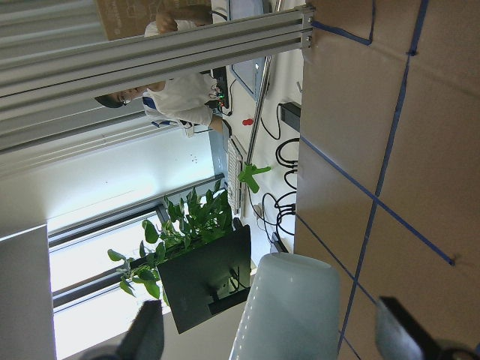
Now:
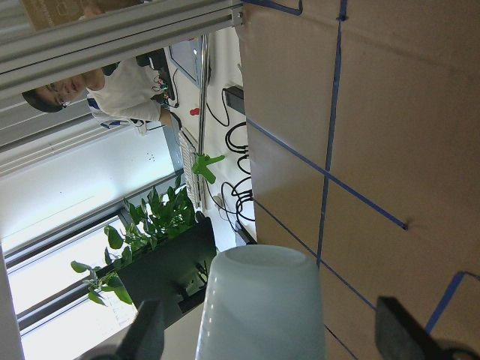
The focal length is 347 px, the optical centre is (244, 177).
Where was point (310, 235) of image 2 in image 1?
[350, 257]
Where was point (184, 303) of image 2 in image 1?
[214, 305]
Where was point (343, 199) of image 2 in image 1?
[389, 226]
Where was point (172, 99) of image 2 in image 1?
[226, 107]
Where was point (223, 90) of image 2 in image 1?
[279, 105]
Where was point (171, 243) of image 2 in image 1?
[208, 245]
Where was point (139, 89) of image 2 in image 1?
[196, 94]
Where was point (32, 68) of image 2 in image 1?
[120, 74]
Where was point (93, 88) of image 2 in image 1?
[153, 89]
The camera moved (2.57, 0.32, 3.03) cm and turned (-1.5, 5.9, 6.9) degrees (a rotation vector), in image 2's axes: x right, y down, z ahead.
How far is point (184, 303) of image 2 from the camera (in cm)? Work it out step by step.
Same point in image 1: (214, 305)
Lens distortion: small
Corrected for the turn = (214, 305) rotated by (1.5, -5.9, -6.9) degrees = (193, 301)
Disparity in x = 193 - 184 = 9 px, too small to triangulate
Estimated depth ~ 119.0 cm
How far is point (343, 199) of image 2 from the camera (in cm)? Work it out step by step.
Same point in image 1: (389, 226)
Lens distortion: small
Corrected for the turn = (389, 226) rotated by (1.5, -5.9, -6.9) degrees = (352, 200)
Disparity in x = 352 - 343 = 9 px, too small to triangulate
Estimated depth ~ 58.9 cm
